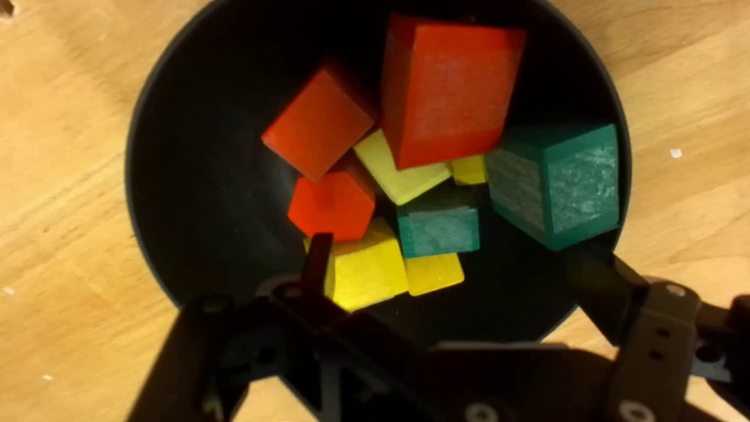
Operator: Width across the large green block at pixel column 556, row 181, please. I need it in millimetres.
Robot: 47 mm.
Operator: Which is nearer to us in this shot, the black bowl at pixel column 211, row 193 or the large green block at pixel column 556, row 181?
Robot: The large green block.
Operator: How far is it from the large green block at pixel column 556, row 181 over to the smaller yellow block at pixel column 435, row 274 in millimetres?
Robot: 82 mm.
Operator: Can you estimate how far the large red block at pixel column 460, row 94 is from the small green block at pixel column 442, row 231 in millimetres?
Robot: 68 mm.
Operator: How do the small green block at pixel column 442, row 231 and the large red block at pixel column 460, row 94 compare, which is closer to the camera?
Robot: The large red block.
Operator: Quick one: depth of the smaller yellow block at pixel column 435, row 274 in millimetres?
Robot: 204 mm.
